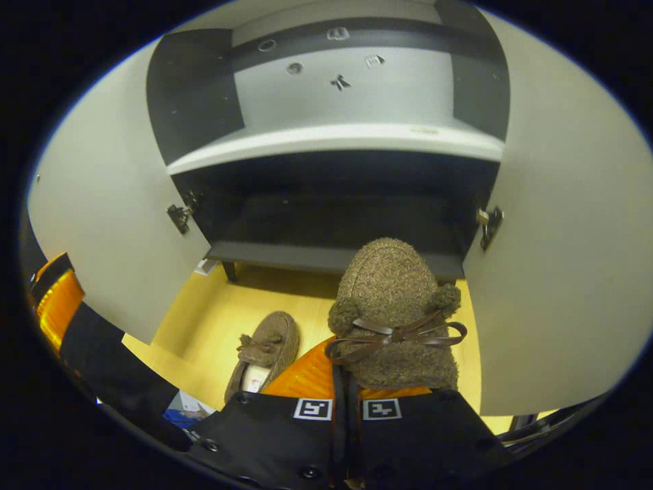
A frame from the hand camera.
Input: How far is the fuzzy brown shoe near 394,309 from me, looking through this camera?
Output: 12.1 cm
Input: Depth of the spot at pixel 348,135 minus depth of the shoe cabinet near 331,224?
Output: -24.3 cm
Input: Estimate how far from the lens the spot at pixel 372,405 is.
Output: 6.1 cm
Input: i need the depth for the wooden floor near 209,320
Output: 41.7 cm
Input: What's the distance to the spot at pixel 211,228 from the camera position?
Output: 40.8 cm
